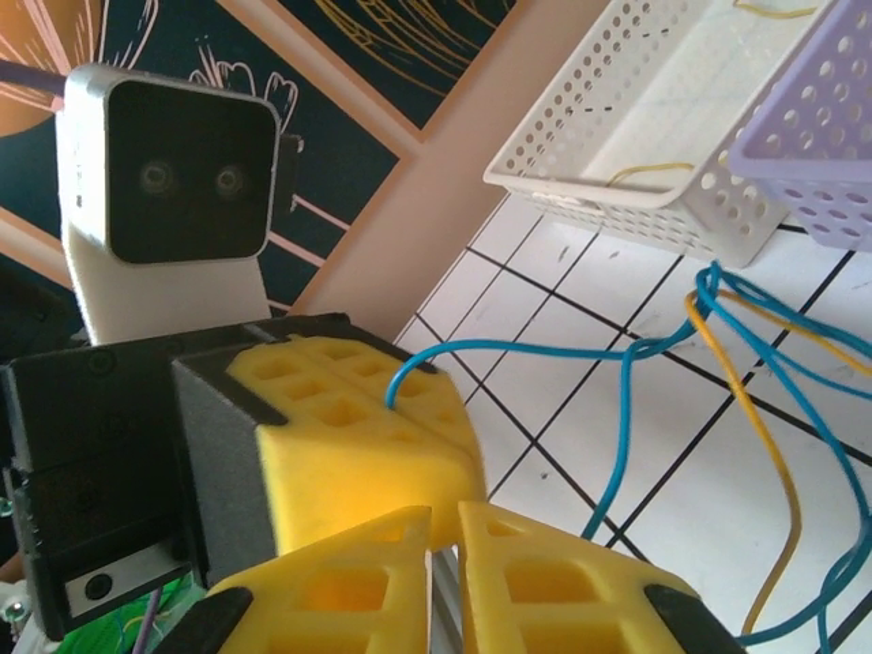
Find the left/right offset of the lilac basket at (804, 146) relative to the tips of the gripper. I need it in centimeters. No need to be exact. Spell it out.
right nineteen centimetres

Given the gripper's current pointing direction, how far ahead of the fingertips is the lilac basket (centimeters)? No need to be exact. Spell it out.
twenty-two centimetres

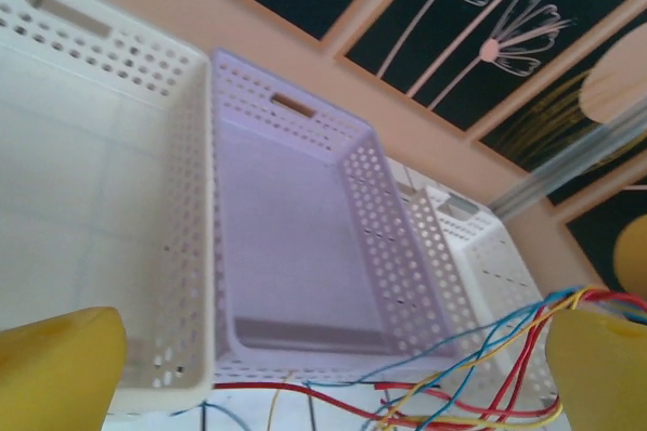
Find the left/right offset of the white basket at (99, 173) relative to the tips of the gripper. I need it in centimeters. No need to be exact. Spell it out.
left twenty centimetres

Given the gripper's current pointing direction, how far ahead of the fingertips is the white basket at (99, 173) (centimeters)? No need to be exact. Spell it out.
twenty-six centimetres

